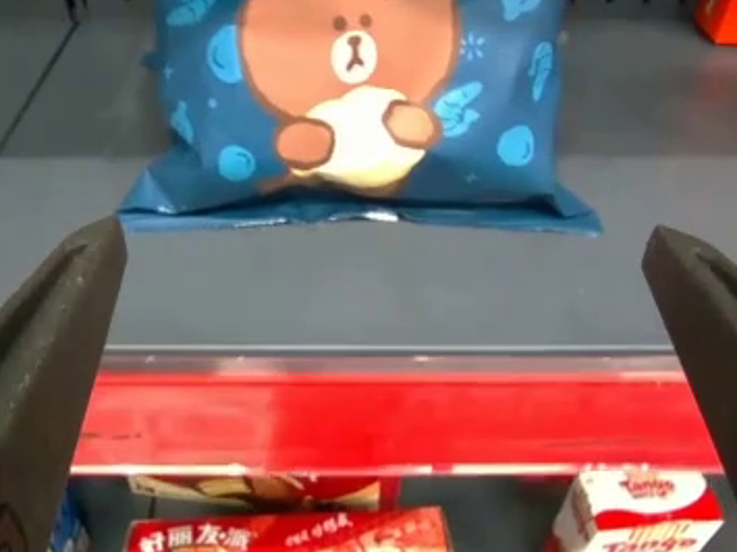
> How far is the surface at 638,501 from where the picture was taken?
53.3 cm
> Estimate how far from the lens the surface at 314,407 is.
25.5 cm
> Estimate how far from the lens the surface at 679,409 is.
26.4 cm
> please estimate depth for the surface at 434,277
28.8 cm
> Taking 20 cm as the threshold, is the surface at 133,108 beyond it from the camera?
Yes
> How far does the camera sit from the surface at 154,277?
28.0 cm
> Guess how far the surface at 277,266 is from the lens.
28.9 cm
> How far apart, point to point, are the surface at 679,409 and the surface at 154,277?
21.3 cm
